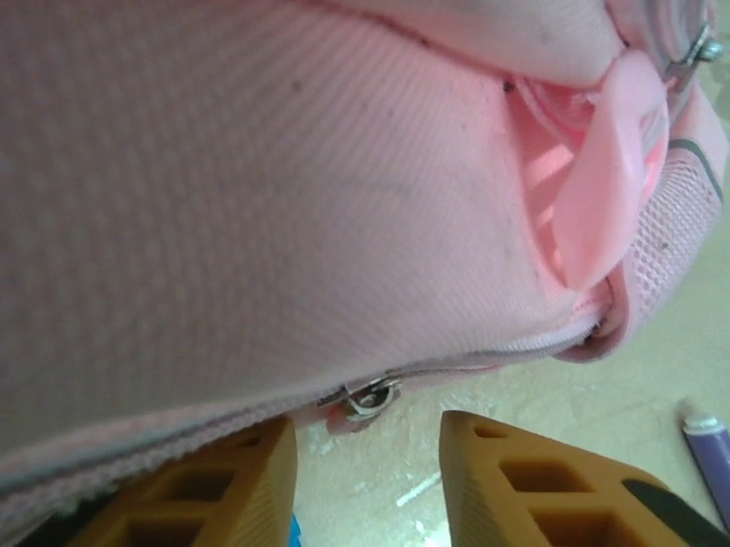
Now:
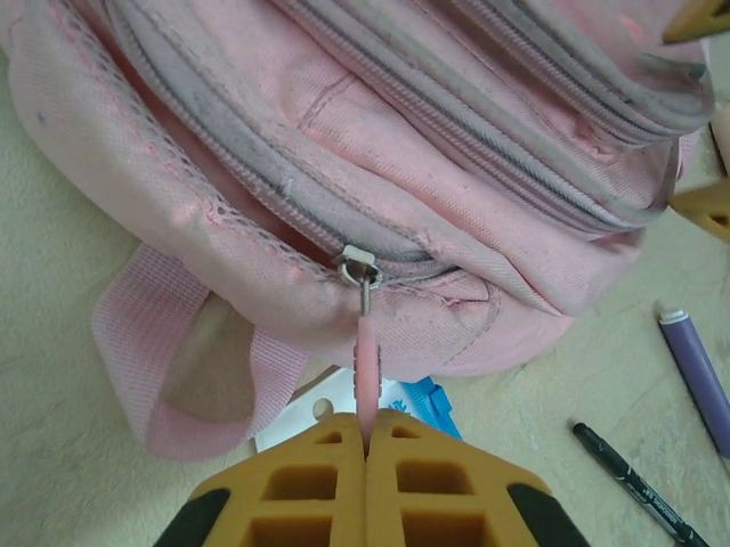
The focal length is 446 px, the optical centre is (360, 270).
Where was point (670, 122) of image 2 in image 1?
moved
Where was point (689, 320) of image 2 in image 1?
[725, 433]
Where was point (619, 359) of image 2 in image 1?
hidden
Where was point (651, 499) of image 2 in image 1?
out of view
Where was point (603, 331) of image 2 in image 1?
[585, 436]
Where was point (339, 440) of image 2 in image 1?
on the gripper
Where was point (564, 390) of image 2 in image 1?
hidden
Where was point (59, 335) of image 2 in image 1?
out of view
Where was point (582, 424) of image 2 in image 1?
out of view
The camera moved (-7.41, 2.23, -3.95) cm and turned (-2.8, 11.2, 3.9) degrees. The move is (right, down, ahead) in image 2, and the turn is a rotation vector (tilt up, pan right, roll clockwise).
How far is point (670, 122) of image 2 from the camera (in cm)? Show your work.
Match in image 1: it moved, so can't triangulate
Depth ≈ 13.4 cm
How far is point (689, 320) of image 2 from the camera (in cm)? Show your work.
Match in image 1: (725, 433)
Lens distortion: small
Without the rotation = (725, 433) rotated by (2.8, -11.2, -3.9) degrees = (602, 371)
Disparity in x = 602 - 689 = -87 px
Pixels from centre = 602 - 360 = 242 px
Depth = (focal length × move right - pixels from centre × move ahead) / disparity = (446 × (-7.41) - 242 × (-3.95)) / (-87) = (-3304.86 - (-955.9)) / (-87) = -2348.96 / (-87) = 27.0 cm
